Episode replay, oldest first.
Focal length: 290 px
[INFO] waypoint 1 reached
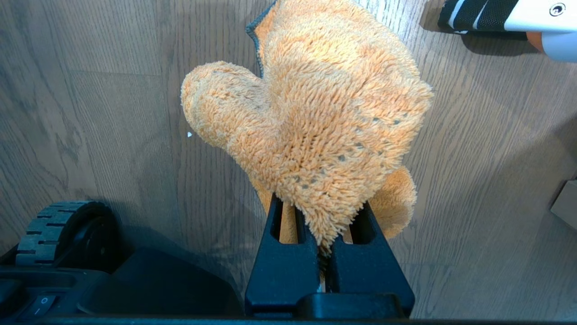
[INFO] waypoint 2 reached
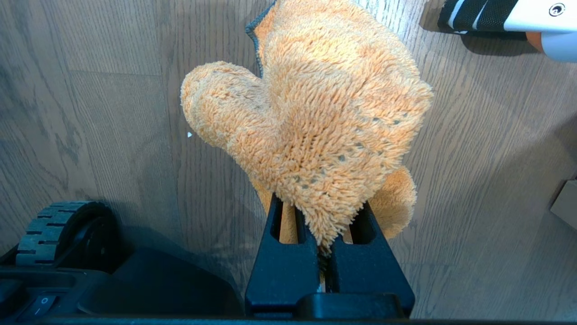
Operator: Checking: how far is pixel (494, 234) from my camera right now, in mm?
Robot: 474
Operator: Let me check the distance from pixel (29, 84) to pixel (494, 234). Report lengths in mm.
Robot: 733
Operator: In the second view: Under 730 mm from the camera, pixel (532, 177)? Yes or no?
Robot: Yes
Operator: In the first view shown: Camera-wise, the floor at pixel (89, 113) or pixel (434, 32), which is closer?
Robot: pixel (434, 32)
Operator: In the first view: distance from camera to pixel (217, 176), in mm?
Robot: 449
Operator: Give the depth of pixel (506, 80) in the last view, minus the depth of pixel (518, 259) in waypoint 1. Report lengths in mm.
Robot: -118
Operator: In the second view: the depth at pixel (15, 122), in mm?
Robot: 424
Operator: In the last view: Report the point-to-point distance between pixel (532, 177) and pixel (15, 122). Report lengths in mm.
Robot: 766
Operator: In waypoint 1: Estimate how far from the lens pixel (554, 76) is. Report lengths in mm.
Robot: 374
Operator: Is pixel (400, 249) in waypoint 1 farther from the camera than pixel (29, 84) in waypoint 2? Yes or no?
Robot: Yes
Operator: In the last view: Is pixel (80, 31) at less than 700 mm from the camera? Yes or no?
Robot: Yes
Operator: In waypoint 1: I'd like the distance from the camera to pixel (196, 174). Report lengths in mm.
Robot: 449
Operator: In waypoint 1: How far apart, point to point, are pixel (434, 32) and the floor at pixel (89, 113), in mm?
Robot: 474
